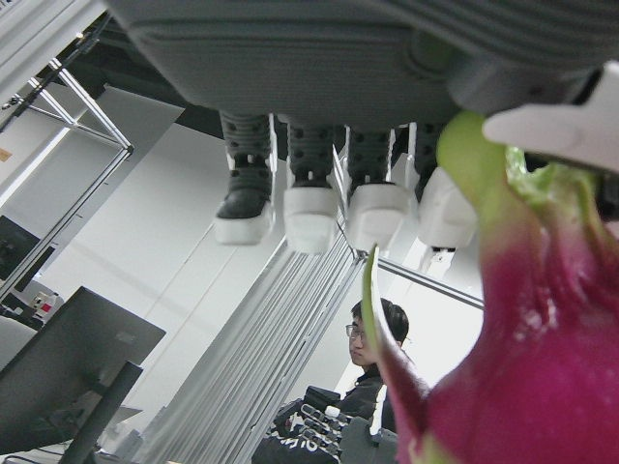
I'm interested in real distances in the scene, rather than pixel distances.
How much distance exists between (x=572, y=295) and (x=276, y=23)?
7.0cm

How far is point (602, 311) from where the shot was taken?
0.079 meters

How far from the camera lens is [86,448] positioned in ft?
3.066

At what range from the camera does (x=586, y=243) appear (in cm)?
8.3

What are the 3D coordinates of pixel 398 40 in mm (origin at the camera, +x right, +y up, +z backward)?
(14, 30, -71)

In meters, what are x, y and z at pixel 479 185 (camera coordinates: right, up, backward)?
(0.035, 0.009, -0.094)

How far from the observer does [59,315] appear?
742mm

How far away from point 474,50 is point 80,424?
1216 millimetres

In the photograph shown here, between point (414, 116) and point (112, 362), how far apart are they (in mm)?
1114

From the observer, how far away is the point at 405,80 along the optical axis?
8.0cm

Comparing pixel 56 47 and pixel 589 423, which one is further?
pixel 56 47

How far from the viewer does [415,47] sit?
0.072 meters

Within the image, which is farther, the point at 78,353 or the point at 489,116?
the point at 78,353

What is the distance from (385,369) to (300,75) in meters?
0.063

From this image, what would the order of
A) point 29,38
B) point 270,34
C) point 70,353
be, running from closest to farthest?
point 270,34 → point 29,38 → point 70,353

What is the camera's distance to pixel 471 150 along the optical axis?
0.306 ft

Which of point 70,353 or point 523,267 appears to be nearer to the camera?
point 523,267

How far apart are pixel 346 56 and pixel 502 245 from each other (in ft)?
0.154

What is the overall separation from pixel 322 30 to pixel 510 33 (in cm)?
2.7

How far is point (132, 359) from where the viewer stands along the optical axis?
3.741 ft

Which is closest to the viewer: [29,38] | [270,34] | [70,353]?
[270,34]

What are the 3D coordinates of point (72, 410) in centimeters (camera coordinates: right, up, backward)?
(-54.1, -40.8, -100.9)

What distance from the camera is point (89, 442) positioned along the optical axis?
939 mm
